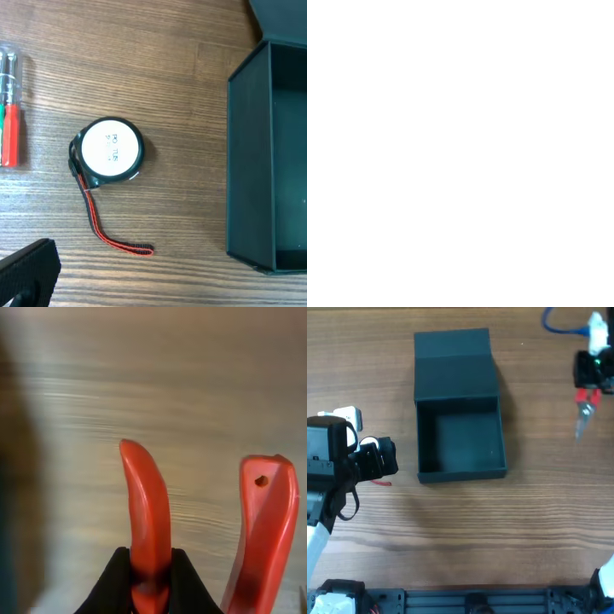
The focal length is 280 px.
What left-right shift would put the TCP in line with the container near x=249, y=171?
Right 5.1 centimeters.
